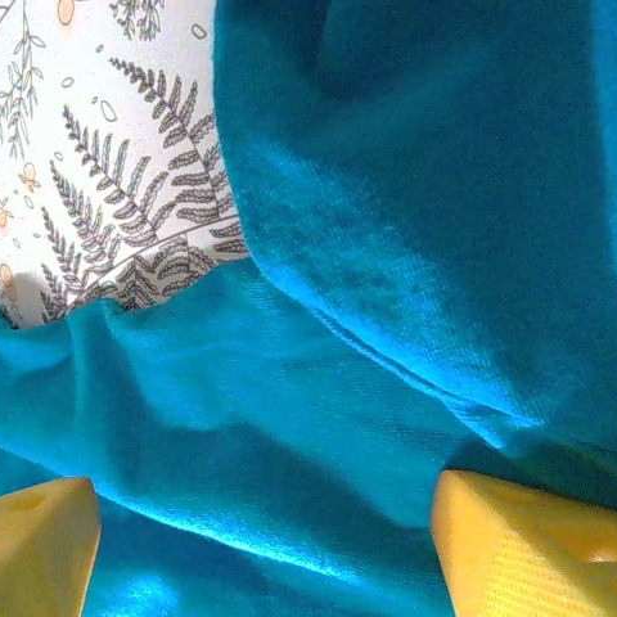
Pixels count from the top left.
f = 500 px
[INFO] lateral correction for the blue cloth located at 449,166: right
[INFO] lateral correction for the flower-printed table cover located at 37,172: left
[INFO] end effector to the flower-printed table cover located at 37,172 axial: 10.2 centimeters
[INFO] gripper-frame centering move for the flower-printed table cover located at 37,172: left: 7.6 centimeters, up: 4.2 centimeters
